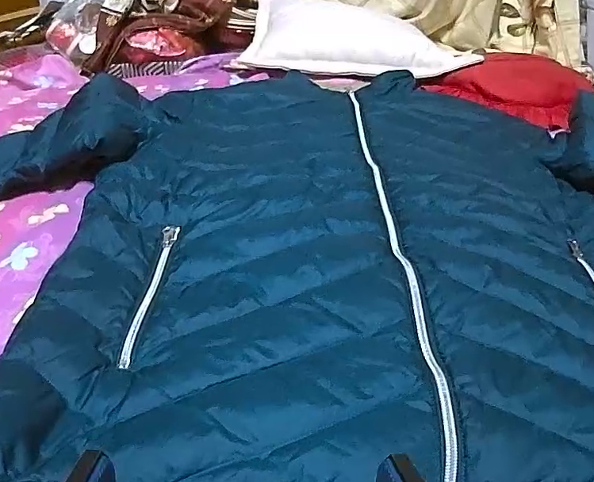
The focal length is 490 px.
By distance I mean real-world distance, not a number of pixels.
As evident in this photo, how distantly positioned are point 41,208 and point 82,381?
0.287 metres

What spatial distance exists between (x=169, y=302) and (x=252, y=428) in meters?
0.117

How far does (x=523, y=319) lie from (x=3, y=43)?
1199 millimetres

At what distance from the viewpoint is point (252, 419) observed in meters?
0.216

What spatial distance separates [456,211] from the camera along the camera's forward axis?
407 mm

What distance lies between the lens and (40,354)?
0.797 ft

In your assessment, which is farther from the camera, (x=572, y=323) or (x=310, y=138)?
(x=310, y=138)

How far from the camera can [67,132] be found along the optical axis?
0.473 meters

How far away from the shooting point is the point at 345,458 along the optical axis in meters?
0.201

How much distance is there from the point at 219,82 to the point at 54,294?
1.934 feet

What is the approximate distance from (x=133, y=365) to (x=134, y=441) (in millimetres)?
58

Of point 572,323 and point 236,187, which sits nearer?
point 572,323

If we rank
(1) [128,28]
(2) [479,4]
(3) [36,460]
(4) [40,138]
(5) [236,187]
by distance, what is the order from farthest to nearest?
(2) [479,4]
(1) [128,28]
(4) [40,138]
(5) [236,187]
(3) [36,460]

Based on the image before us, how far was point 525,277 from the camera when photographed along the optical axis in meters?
0.335

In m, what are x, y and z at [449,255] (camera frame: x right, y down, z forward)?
(0.111, 0.007, 0.345)

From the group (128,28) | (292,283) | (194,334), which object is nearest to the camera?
(194,334)

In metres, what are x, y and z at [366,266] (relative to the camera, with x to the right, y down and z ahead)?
(0.047, 0.016, 0.326)

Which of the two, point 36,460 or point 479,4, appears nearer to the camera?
point 36,460

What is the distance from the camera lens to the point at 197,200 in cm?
40.5

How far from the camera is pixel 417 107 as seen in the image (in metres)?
0.636

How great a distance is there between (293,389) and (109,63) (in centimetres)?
95.1

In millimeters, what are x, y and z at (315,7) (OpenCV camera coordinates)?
(49, -496, 949)

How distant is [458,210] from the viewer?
16.09 inches
